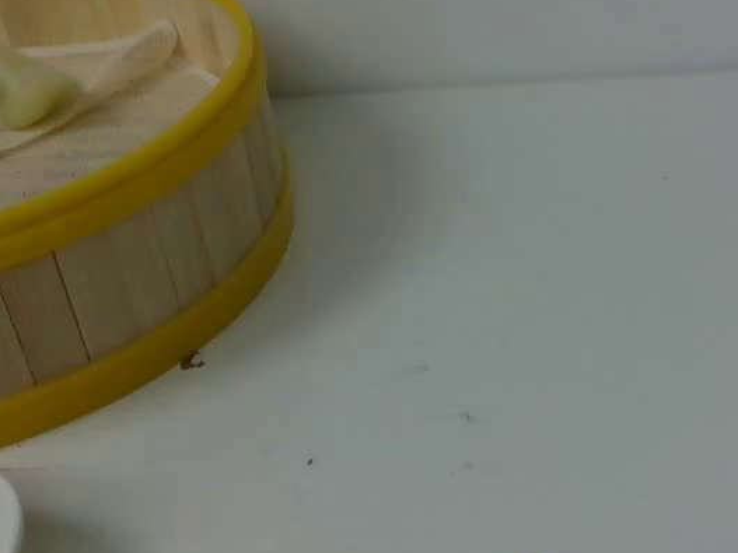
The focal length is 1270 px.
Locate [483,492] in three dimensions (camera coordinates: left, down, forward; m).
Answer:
(-0.031, 0.059, 0.343)

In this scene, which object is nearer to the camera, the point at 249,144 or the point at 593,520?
the point at 593,520

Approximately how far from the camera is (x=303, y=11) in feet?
1.855

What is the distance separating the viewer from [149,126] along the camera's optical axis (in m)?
0.490

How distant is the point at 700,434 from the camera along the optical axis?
1.136ft

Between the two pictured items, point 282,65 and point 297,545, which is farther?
point 282,65

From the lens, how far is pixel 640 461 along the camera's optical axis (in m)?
0.342

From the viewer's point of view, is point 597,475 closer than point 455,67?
Yes

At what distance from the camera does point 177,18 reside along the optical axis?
53.1 centimetres

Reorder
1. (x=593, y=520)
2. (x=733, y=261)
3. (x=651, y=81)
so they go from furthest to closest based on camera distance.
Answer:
(x=651, y=81) > (x=733, y=261) > (x=593, y=520)

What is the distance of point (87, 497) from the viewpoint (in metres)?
0.369

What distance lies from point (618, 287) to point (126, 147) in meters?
0.188

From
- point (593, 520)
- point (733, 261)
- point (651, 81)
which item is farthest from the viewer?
point (651, 81)

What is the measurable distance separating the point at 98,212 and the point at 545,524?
0.519ft

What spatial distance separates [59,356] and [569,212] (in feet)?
0.611

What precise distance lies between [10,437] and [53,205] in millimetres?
74

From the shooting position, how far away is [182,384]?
408 mm

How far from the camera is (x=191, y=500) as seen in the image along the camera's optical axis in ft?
1.183

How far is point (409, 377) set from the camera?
39.3 centimetres

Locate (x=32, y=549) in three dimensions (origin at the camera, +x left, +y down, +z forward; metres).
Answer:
(0.092, 0.075, 0.354)

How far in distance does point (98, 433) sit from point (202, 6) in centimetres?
19.4

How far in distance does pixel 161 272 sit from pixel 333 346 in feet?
0.193

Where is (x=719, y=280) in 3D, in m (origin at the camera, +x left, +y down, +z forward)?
(-0.114, 0.001, 0.408)
